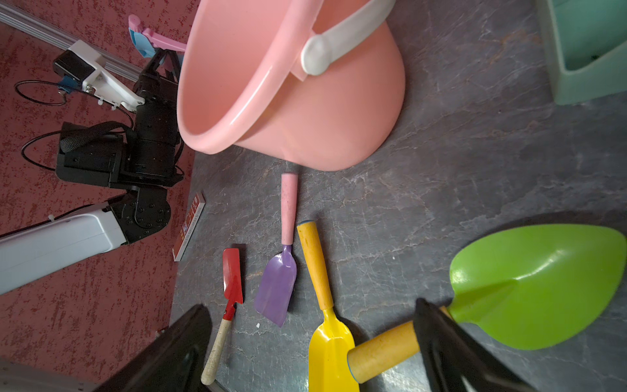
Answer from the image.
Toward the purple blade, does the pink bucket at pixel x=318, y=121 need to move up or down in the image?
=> Down.
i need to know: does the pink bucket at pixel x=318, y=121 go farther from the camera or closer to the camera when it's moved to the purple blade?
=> Farther.
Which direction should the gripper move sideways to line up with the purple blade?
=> Left.
